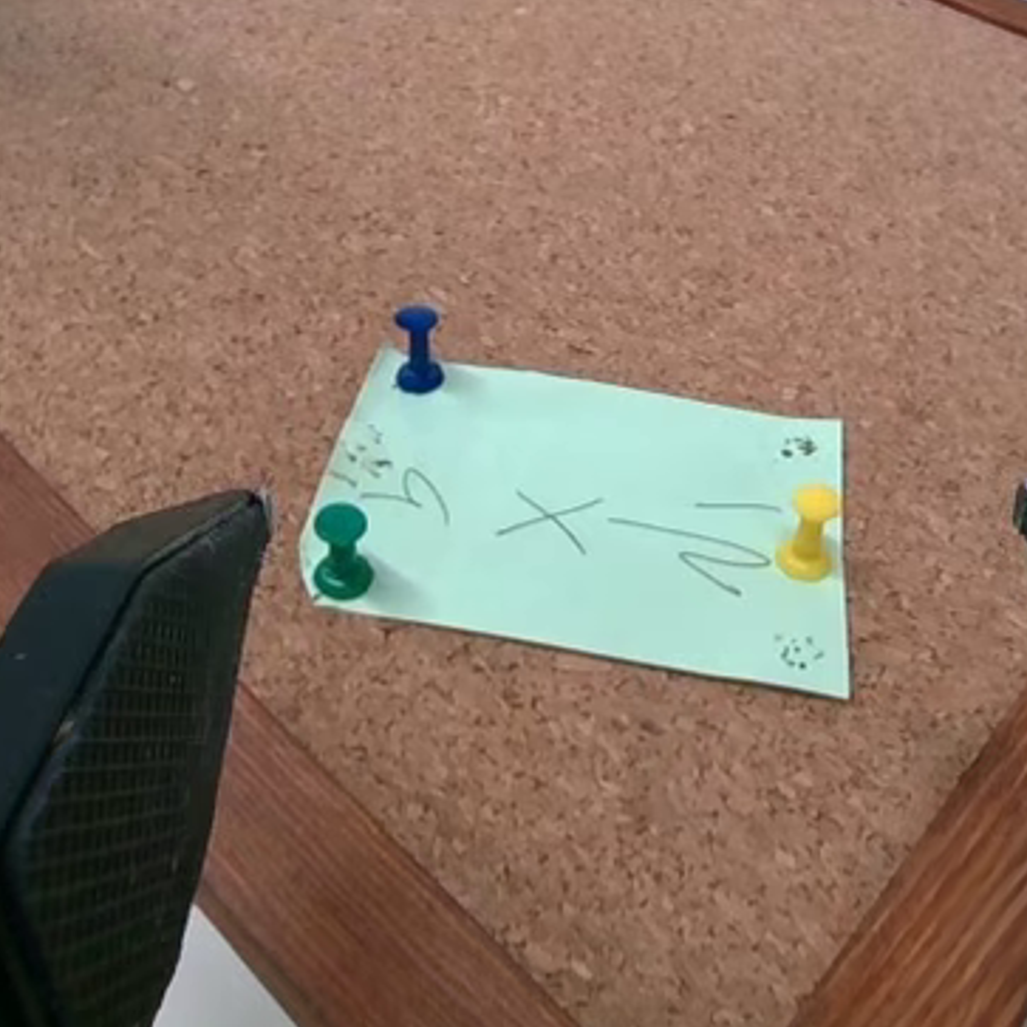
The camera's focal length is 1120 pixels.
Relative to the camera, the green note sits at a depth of 0.161 m.
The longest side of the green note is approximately 0.076 m.
